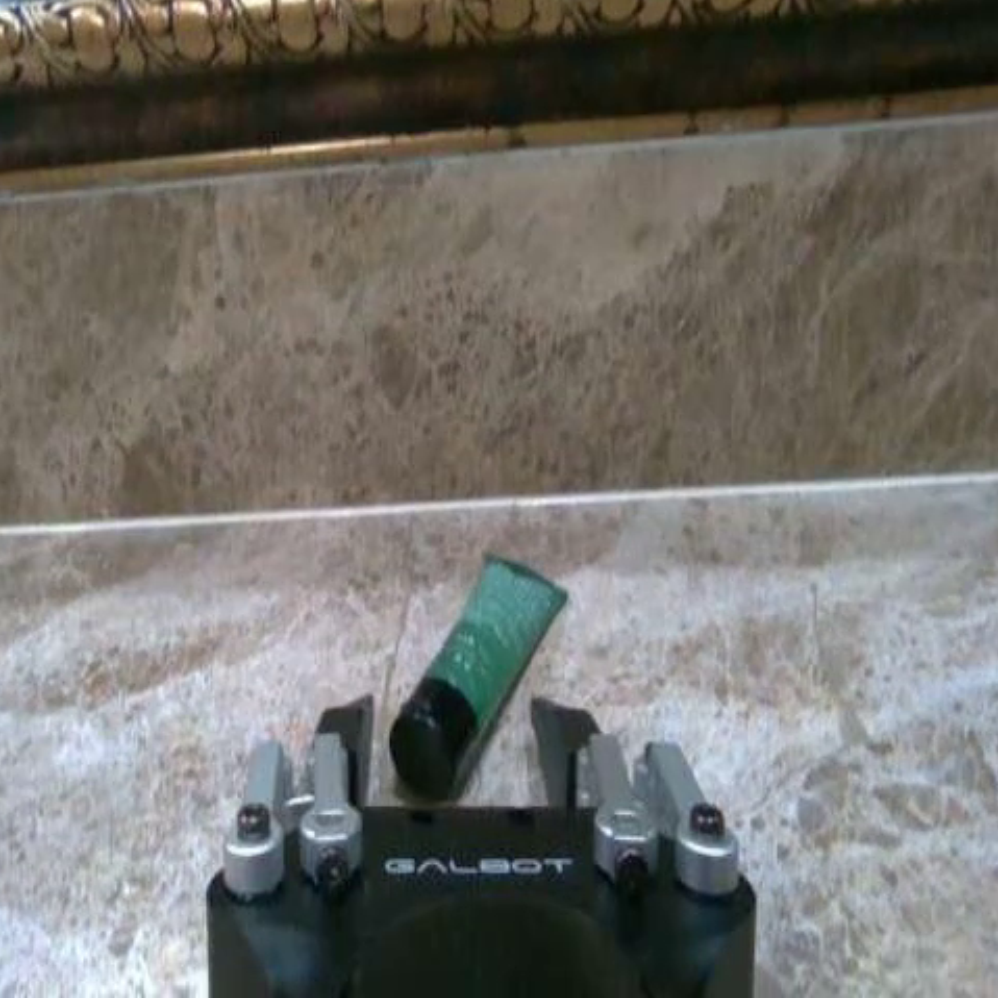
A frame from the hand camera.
Question: Work out how far the marble backsplash is from the camera's viewpoint. Report lengths in mm.
Answer: 300

Question: To grasp the small green tube, what opening width is needed (mm)?
Answer: 29

Question: How far from the camera would you say the small green tube is (mm)?
Answer: 227

Question: Give an estimate of the overall length of the small green tube. Report lengths in mm.
Answer: 91

Question: So how far is the marble backsplash from the small green tube (mm)?
Answer: 122

